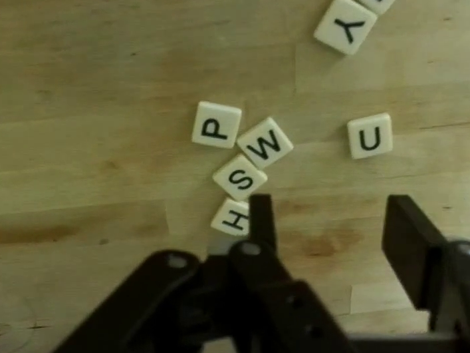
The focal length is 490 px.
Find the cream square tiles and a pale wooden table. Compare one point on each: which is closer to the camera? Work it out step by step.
Cream square tiles: at (371, 136), depth ≈ 21.7 cm
Pale wooden table: at (76, 34), depth ≈ 18.7 cm
Depths: 18.7 < 21.7
Answer: pale wooden table
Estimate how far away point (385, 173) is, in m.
0.234
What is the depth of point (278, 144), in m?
0.216
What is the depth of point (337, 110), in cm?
21.4
